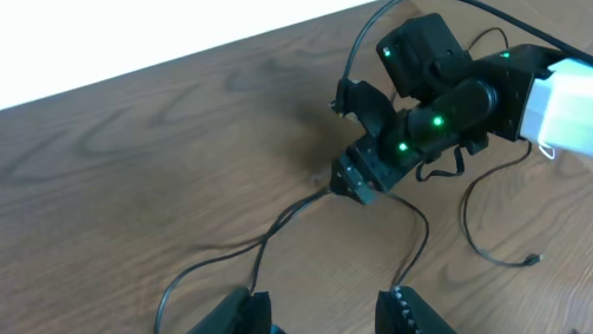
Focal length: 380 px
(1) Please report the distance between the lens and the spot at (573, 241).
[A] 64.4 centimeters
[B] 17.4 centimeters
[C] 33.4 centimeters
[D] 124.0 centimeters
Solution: A
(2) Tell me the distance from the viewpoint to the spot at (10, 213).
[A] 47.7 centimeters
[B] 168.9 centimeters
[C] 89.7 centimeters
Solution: A
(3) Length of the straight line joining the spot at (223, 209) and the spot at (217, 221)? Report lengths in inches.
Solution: 0.8 inches
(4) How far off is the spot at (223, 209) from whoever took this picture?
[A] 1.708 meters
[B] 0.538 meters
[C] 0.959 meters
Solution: B
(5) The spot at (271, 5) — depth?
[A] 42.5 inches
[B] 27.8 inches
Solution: B
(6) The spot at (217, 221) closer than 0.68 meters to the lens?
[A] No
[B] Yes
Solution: B
